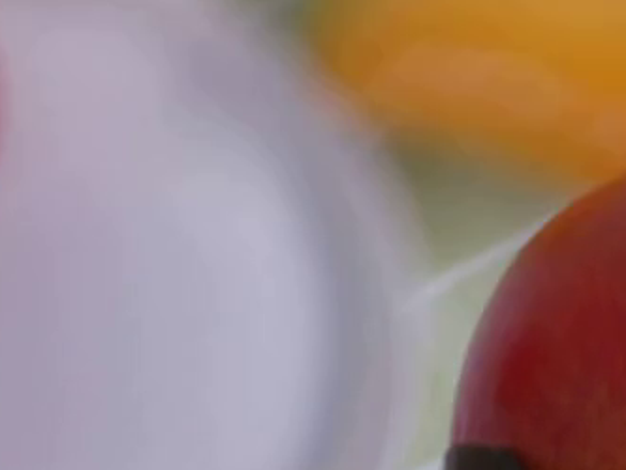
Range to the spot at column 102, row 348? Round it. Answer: I'd say 28 cm.
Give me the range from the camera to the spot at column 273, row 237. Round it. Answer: The spot at column 273, row 237 sits about 27 cm away.
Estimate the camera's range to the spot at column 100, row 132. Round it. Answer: Looks like 28 cm.
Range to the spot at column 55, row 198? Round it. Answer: The depth is 28 cm.
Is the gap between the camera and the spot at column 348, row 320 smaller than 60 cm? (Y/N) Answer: Y
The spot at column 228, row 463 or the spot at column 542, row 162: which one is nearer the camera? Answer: Looks like the spot at column 542, row 162.
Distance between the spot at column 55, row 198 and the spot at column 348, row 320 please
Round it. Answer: 7 cm or so.
